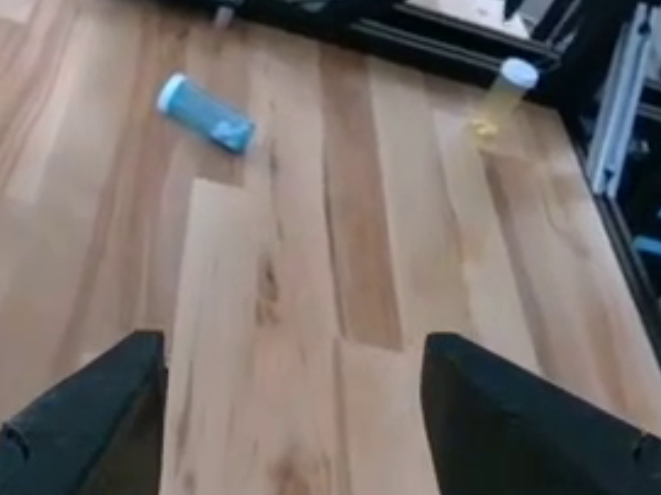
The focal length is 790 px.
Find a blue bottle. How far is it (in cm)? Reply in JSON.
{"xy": [206, 113], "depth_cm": 51.8}
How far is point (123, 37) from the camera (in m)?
0.575
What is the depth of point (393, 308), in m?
0.470
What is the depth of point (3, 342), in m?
0.378
